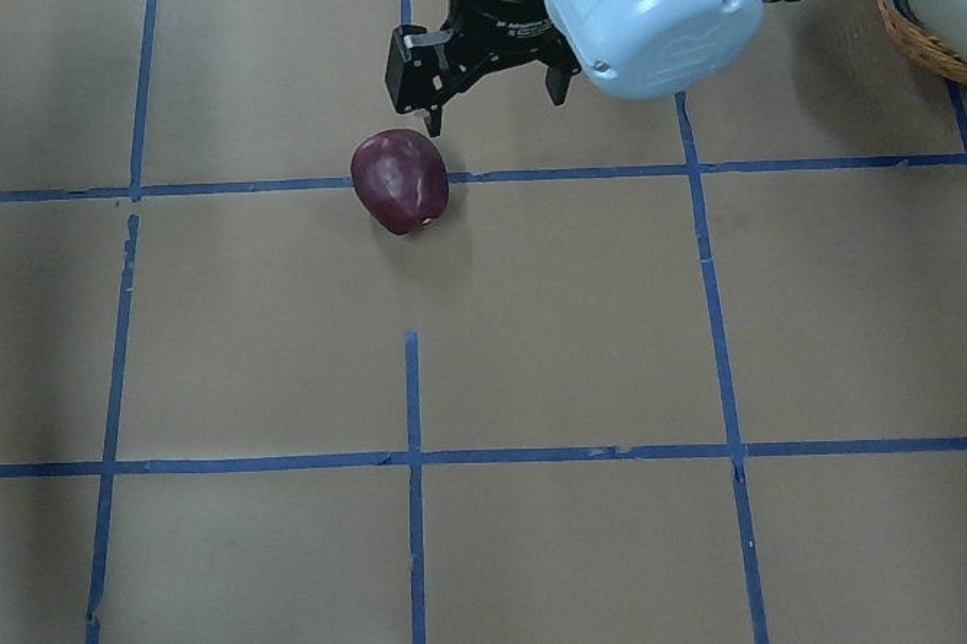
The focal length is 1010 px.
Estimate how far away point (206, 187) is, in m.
0.897
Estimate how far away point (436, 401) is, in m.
0.804
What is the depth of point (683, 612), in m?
0.732
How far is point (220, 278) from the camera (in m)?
0.859
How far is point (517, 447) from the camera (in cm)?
78.3
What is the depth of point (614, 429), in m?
0.790
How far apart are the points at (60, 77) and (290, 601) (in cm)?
51.4
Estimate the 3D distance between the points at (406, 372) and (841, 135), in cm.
43.2
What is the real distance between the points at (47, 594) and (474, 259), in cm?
42.1
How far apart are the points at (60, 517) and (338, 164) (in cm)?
36.4
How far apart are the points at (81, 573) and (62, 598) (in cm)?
2.1
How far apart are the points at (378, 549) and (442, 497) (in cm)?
6.1
